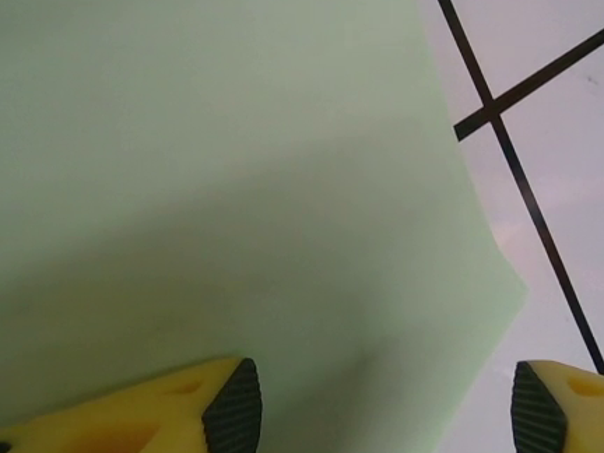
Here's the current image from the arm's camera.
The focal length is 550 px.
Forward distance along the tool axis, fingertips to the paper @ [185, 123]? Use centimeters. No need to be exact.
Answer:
2 cm
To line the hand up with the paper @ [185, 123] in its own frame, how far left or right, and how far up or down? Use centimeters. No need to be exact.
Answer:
Left: 3 cm / up: 4 cm
